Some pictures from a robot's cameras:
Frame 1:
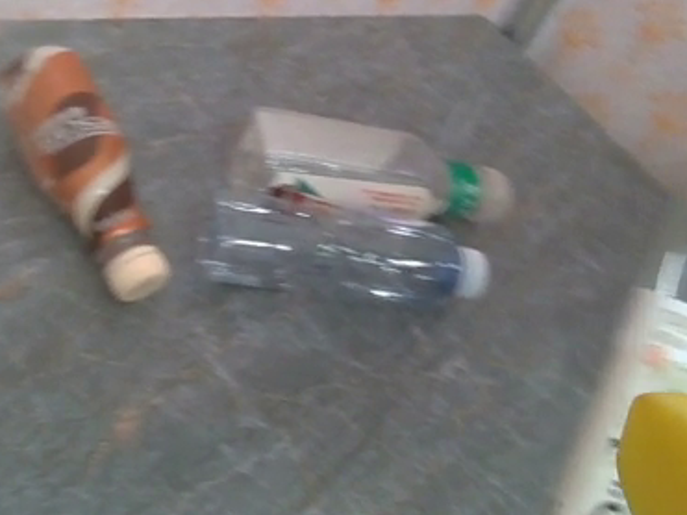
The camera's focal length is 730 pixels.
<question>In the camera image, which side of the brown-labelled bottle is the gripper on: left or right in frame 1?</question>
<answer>right</answer>
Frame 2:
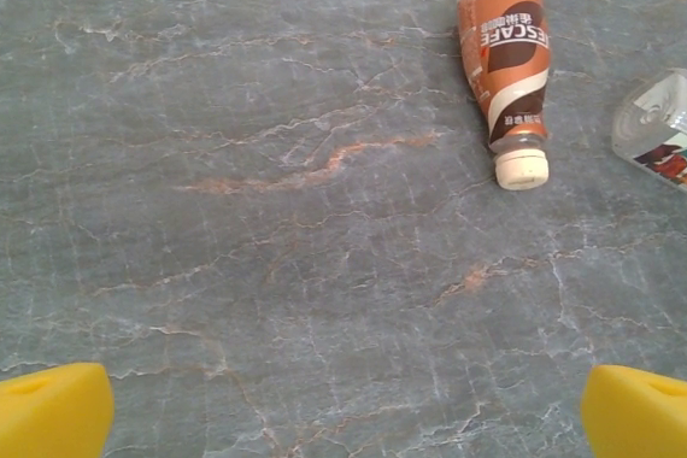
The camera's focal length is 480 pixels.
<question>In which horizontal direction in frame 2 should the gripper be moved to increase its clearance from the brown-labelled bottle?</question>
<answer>left</answer>
